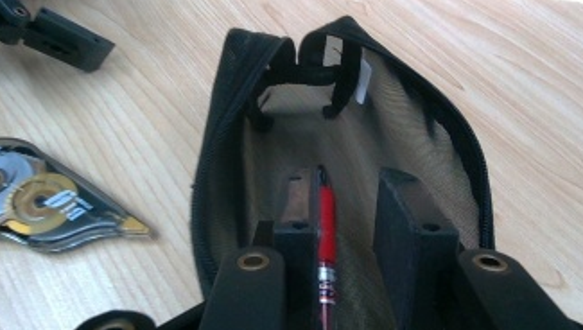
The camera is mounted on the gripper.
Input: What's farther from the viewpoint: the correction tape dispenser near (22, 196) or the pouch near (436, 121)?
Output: the correction tape dispenser
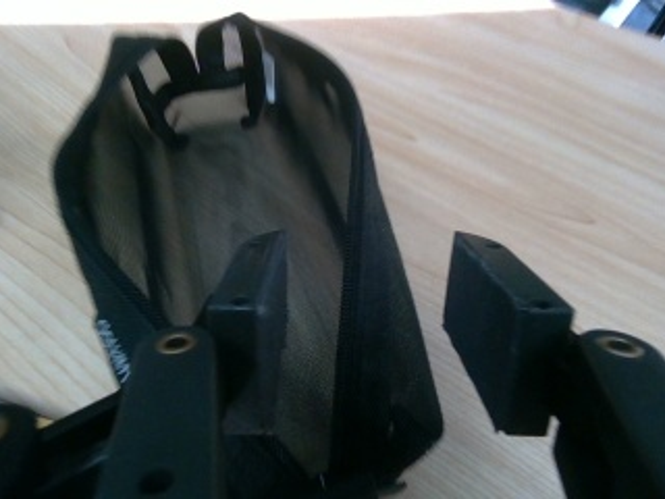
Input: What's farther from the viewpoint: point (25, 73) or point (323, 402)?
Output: point (25, 73)
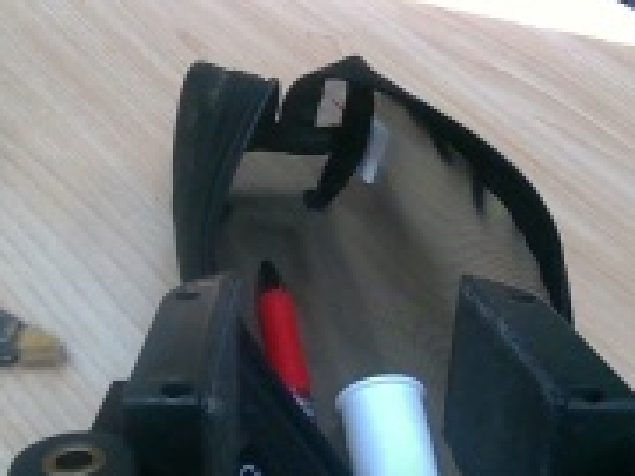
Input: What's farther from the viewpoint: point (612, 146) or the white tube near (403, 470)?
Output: point (612, 146)
